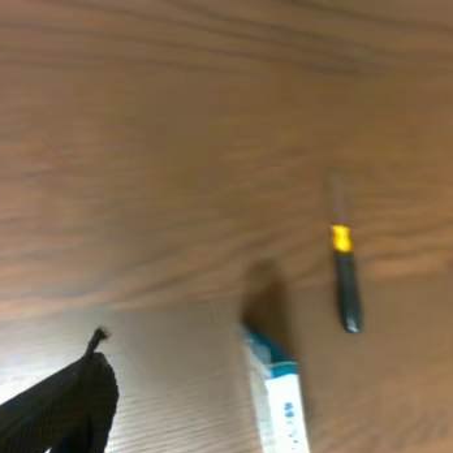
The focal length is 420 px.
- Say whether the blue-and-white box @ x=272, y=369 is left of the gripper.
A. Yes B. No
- A.
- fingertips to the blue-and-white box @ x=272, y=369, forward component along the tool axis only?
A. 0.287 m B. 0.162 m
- B.
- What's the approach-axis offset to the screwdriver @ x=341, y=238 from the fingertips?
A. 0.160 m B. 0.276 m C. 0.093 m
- B.
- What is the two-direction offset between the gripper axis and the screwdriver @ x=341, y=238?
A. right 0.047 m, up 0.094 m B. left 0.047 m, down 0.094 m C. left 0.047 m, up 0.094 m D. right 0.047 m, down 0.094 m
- D.
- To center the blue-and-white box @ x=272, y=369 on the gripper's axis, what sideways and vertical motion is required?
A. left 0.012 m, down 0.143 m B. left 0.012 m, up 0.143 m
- A.
